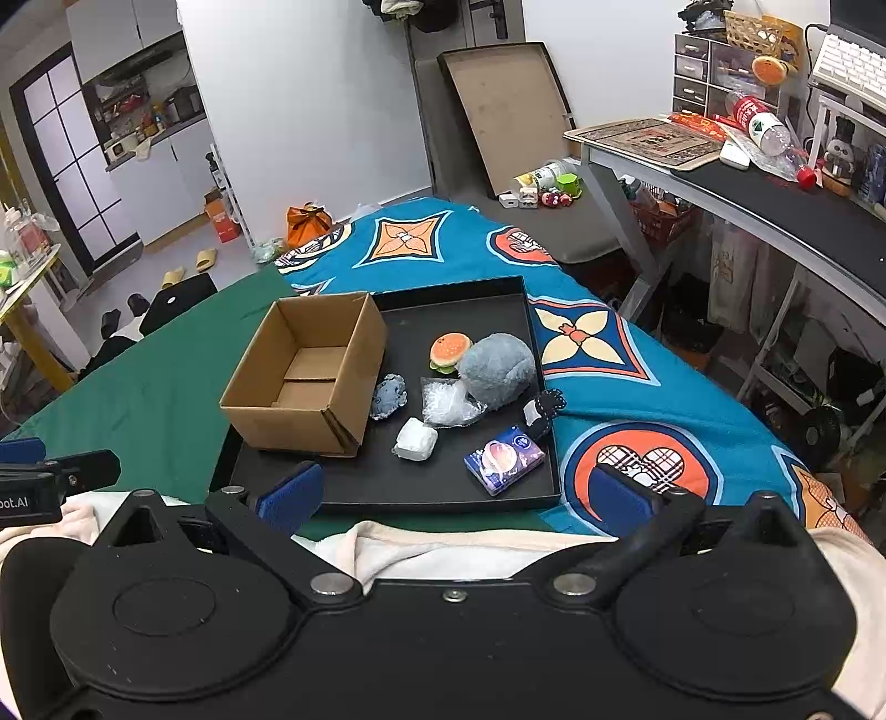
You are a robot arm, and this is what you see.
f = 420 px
A grasp on the grey plush near column 496, row 368 requires a jaw opening of about 8 centimeters.
